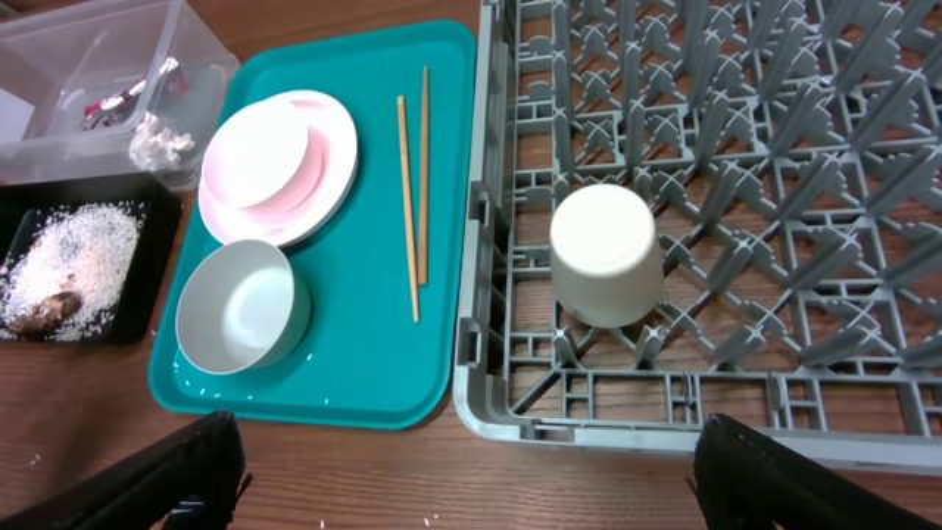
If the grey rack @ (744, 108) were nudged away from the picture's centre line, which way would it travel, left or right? right
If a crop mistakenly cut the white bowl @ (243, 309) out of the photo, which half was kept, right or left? right
